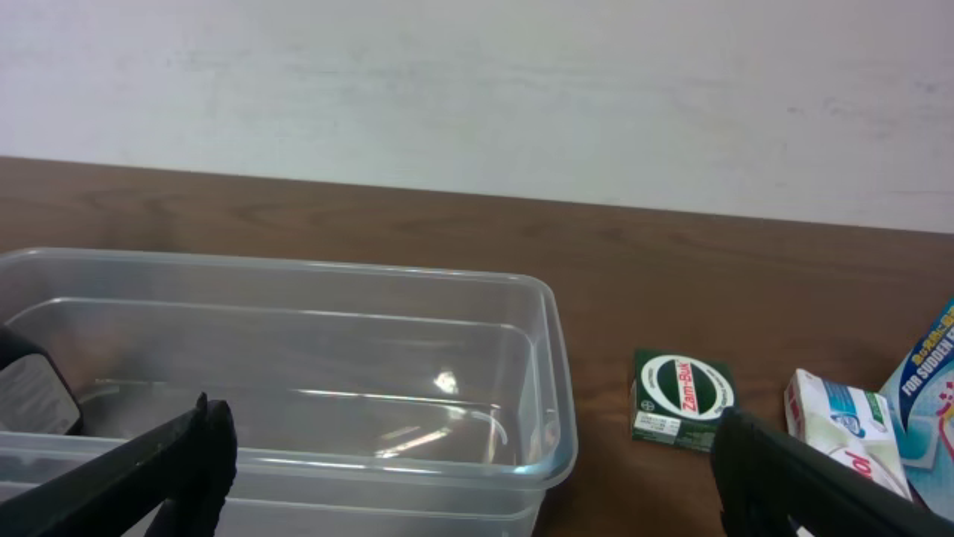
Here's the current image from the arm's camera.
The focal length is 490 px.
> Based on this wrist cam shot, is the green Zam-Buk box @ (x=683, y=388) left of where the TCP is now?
nope
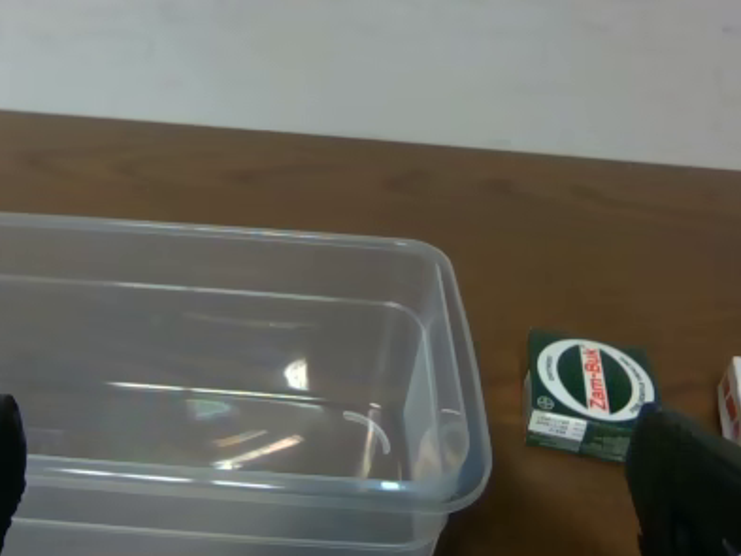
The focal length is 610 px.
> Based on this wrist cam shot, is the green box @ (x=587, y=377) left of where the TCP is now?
nope
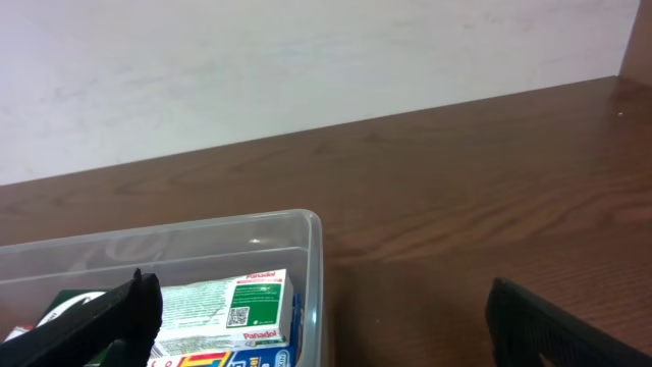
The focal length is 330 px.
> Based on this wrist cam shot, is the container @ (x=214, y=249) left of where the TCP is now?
yep
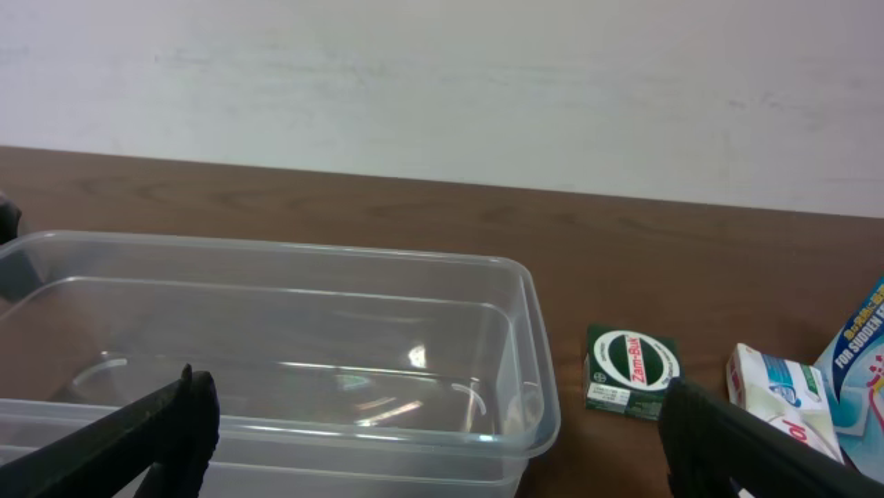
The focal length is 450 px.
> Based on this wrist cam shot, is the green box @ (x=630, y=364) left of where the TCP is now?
nope
